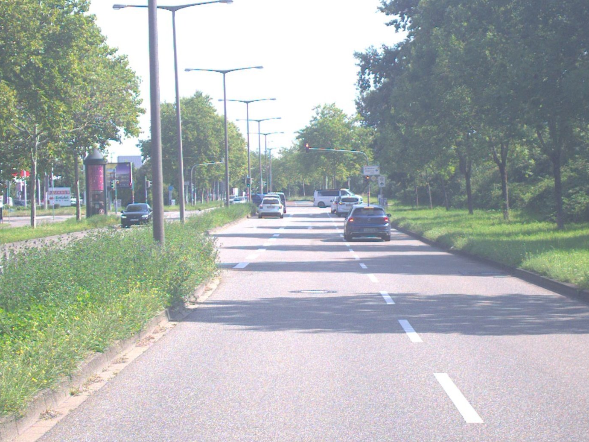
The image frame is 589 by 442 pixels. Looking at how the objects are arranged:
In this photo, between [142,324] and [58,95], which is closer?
[142,324]

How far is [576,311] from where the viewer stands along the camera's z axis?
67.1ft

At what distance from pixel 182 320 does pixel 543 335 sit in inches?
182

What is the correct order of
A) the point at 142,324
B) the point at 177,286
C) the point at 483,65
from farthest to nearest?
the point at 483,65, the point at 177,286, the point at 142,324

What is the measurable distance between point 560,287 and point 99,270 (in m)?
11.5

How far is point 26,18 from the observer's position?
161ft

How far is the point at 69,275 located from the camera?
1521cm

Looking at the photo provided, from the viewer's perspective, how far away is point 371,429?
32.6 feet

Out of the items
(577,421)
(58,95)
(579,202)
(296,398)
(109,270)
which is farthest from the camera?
(58,95)

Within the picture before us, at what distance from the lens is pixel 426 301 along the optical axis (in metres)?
22.3

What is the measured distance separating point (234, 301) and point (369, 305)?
2.15 metres

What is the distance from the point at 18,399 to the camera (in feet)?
30.7

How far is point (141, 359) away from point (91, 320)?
72cm

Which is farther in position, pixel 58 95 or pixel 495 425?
pixel 58 95

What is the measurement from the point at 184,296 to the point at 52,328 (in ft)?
20.7

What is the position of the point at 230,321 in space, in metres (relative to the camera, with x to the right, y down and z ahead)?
(-0.81, 1.26, 18.54)

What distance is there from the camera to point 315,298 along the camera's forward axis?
74.4 ft

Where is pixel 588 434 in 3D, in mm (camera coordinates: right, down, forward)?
(1938, 1393, 9636)

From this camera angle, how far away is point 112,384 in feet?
39.8

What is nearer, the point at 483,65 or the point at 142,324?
the point at 142,324

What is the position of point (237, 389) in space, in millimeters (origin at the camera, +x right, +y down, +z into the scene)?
(-466, 1356, 11846)

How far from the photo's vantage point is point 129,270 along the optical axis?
1612cm

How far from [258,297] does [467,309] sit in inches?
148
